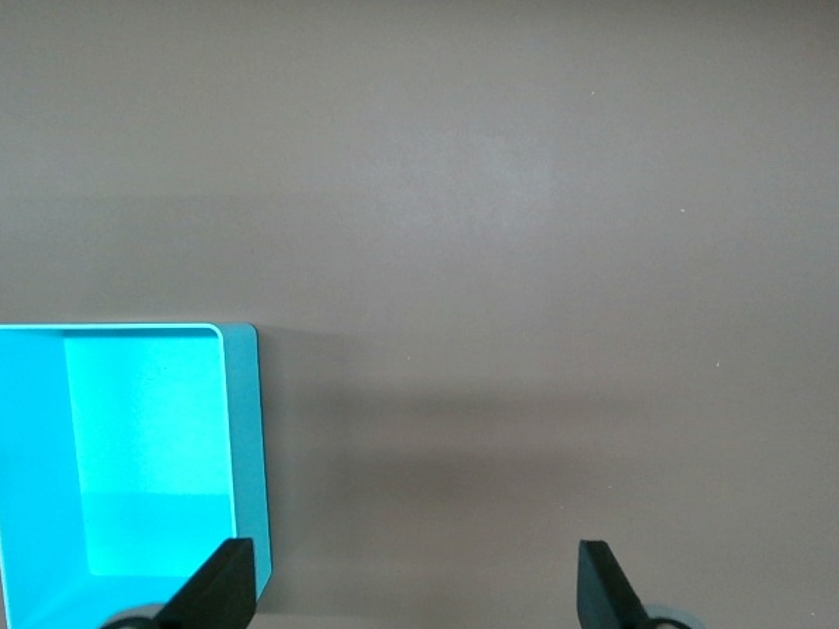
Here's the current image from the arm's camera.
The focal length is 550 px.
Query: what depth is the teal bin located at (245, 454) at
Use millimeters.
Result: Somewhere near 560 mm.
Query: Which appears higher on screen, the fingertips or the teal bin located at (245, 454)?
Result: The teal bin located at (245, 454) is higher in the picture.
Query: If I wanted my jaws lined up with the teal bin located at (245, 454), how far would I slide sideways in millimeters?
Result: Should be 204 mm to the left.
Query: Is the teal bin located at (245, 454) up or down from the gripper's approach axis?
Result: You'd move down.
